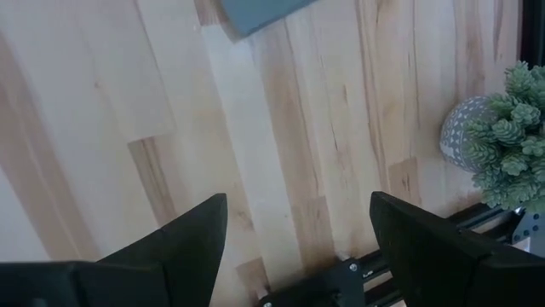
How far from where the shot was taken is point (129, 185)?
0.244 meters

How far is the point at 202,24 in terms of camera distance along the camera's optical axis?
23.6cm

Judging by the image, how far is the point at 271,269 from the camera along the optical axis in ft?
1.016

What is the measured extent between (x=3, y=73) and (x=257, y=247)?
0.853ft

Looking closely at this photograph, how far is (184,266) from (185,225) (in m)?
0.013

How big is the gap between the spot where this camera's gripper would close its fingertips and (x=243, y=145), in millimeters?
168

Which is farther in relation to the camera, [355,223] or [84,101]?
[355,223]

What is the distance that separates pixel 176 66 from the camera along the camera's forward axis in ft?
0.778

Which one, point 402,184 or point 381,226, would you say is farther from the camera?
point 402,184

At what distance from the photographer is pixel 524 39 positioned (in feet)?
1.189

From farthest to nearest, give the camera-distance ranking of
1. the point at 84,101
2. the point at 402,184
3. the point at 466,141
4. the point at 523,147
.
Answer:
the point at 402,184
the point at 466,141
the point at 523,147
the point at 84,101

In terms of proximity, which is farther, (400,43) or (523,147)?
(400,43)

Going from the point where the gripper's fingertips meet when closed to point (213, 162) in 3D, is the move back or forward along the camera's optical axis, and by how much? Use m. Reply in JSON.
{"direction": "forward", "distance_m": 0.155}

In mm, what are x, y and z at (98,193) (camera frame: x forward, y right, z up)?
(237, -152, -33)

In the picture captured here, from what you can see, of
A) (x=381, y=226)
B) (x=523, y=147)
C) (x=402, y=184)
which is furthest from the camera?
(x=402, y=184)

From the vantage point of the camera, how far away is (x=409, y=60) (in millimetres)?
312

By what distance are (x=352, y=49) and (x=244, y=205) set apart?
19.6 cm

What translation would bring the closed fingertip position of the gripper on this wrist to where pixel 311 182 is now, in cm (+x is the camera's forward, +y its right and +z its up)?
(19.4, 3.1, -1.2)

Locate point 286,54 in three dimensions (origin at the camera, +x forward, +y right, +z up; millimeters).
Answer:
(265, 13, 97)

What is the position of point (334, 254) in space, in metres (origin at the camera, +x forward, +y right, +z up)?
(0.335, 0.074, -0.121)

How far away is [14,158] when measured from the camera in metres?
0.213

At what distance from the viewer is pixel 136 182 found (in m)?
0.246

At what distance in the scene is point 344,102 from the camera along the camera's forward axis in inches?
11.67

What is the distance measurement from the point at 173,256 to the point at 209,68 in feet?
0.698

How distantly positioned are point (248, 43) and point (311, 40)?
0.064 metres

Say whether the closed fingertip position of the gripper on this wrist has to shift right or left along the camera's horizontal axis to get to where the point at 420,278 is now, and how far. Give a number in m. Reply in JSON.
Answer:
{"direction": "right", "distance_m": 0.031}

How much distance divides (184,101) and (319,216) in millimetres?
190
